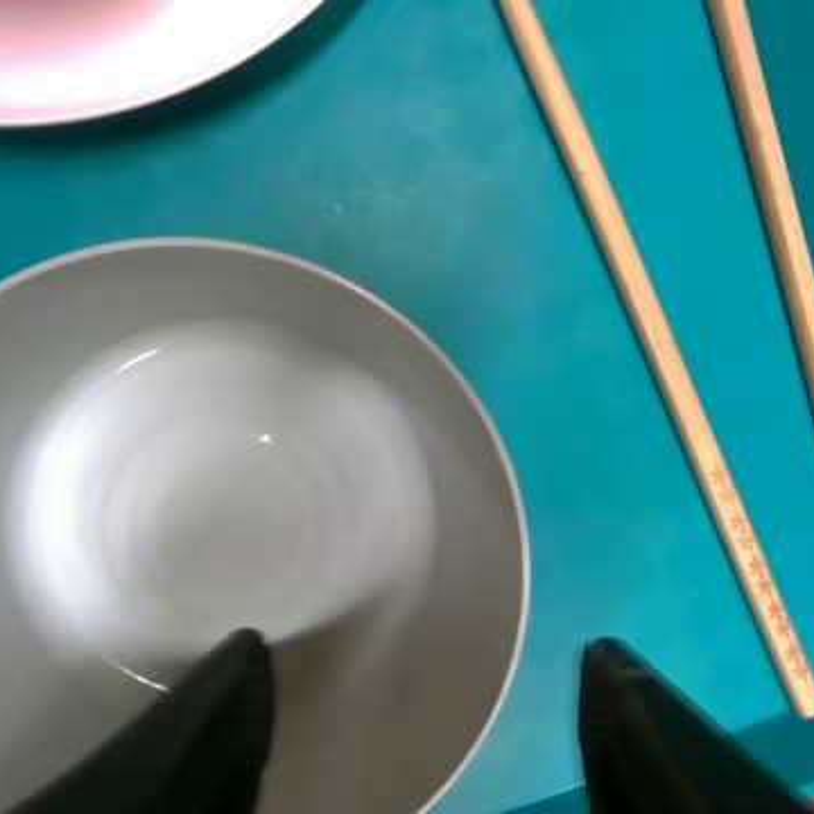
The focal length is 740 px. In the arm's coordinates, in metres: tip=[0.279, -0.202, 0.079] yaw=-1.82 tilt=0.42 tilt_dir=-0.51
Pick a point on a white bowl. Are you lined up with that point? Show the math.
White bowl: at (159, 473)
Spot straight below the gripper: (387, 538)
Offset right in the image ≈ -0.051 m
Offset up in the image ≈ 0.015 m
Image right, in the arm's axes = (cos(yaw), sin(yaw)) = (cos(-1.82), sin(-1.82)) = (-0.247, -0.969)
Image up, in the arm's axes = (-sin(yaw), cos(yaw)) = (0.969, -0.247)
Move = offset right × image right + offset up × image up = -0.051 × (-0.247, -0.969) + 0.015 × (0.969, -0.247) = (0.027, 0.046) m
New position = tip + move = (0.279, -0.202) + (0.027, 0.046) = (0.306, -0.156) m
Length of the move = √(0.027² + 0.046²) = 0.053 m
Lined up (within 0.02 m)? 0.053 ≥ 0.02, so no
